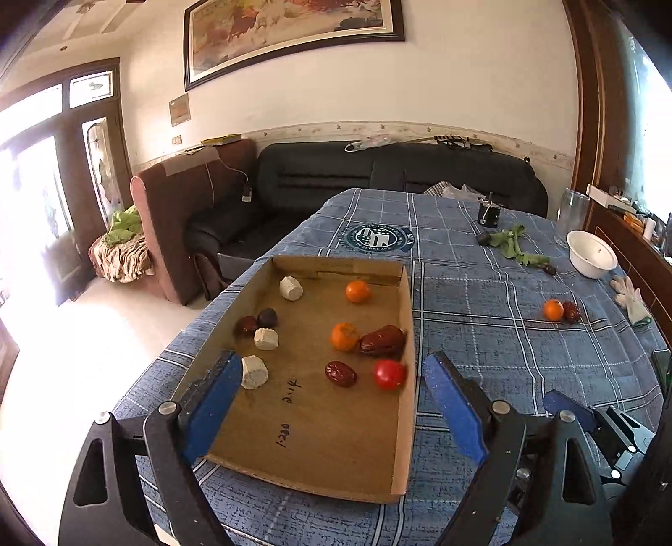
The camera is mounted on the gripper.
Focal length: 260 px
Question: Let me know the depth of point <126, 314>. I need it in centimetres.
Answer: 145.6 centimetres.

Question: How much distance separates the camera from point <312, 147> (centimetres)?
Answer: 148.3 centimetres.

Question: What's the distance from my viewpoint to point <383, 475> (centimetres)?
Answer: 16.3 centimetres.

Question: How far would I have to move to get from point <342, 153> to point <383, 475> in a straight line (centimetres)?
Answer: 153.9 centimetres.

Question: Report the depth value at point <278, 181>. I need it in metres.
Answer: 1.574 metres.

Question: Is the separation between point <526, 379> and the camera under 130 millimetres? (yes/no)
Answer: No.

